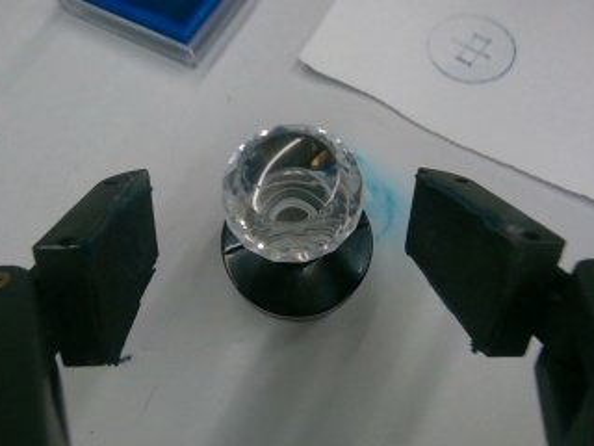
Depth to point column 15, row 104, please. Answer: I'd say 7.2 inches.
depth of the paper seen at column 537, row 103 Answer: Roughly 7.2 inches from the viewpoint.
Estimate depth: the stamp seen at column 294, row 223. Answer: Depth: 4.0 inches.
camera to point column 2, row 194 distance pls Answer: 6.6 inches.
Quick one: depth of point column 518, row 270? Answer: I'd estimate 3.1 inches.
Which lies at the greater depth: point column 32, row 34 or point column 19, row 389? Answer: Probably point column 32, row 34.
Report the depth value at point column 75, row 118. Answer: 7.1 inches, roughly.
